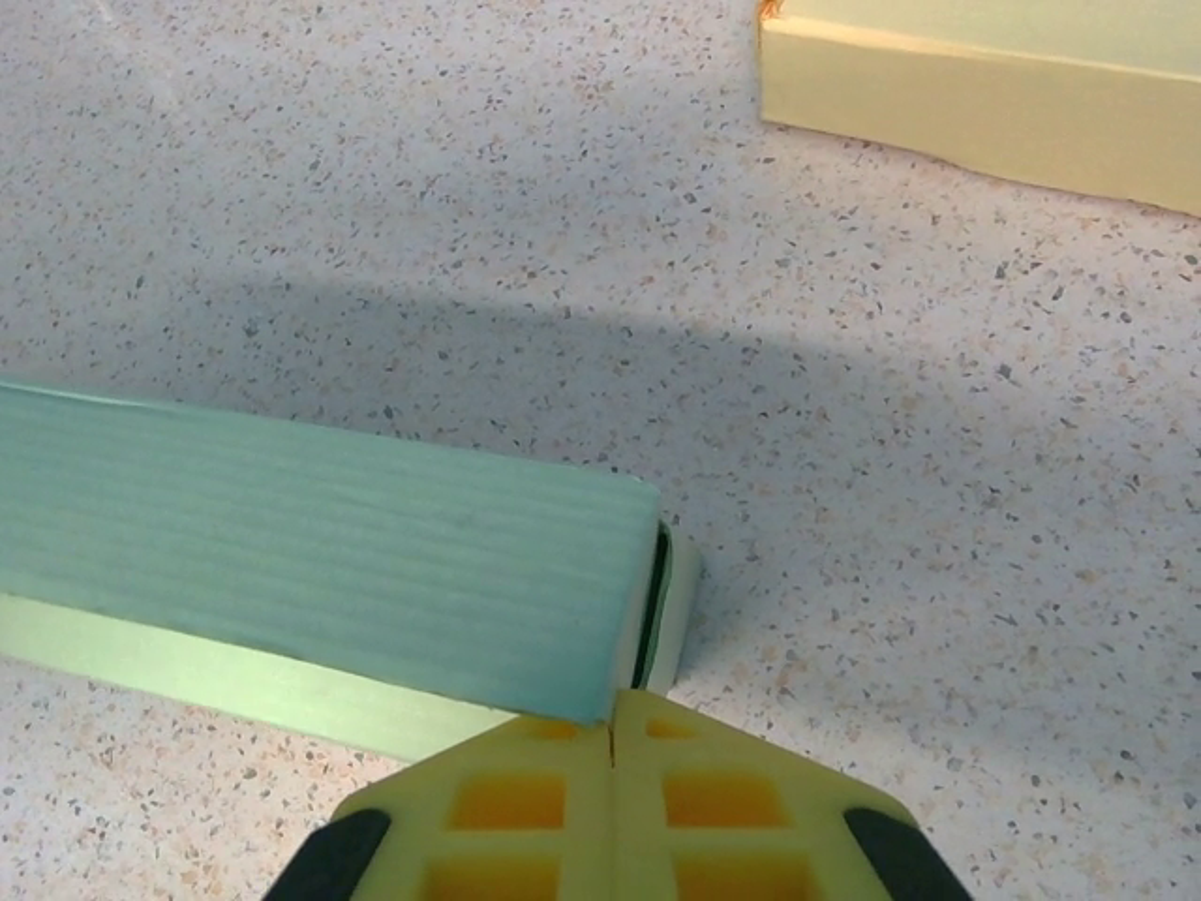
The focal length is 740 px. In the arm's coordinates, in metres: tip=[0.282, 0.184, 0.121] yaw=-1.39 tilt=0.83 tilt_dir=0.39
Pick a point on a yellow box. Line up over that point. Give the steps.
Yellow box: at (976, 85)
Spot straight below the gripper: (709, 726)
Error right in the picture ~ 0.086 m
Error up in the picture ~ 0.162 m
Picture right, in the arm's axes = (cos(yaw), sin(yaw)) = (cos(-1.39), sin(-1.39)) = (0.180, -0.984)
Picture up, in the arm's axes = (-sin(yaw), cos(yaw)) = (0.984, 0.180)
Move = error right * picture right + error up * picture up = 0.086 * (0.180, -0.984) + 0.162 * (0.984, 0.180) = (0.175, -0.055) m
Target = tip + move = (0.282, 0.184) + (0.175, -0.055) = (0.457, 0.129) m
Distance to move = sqrt(0.175**2 + (-0.055)**2) = 0.183 m
Lined up to begin with (within 0.02 m)? 0.183 >= 0.02, so no
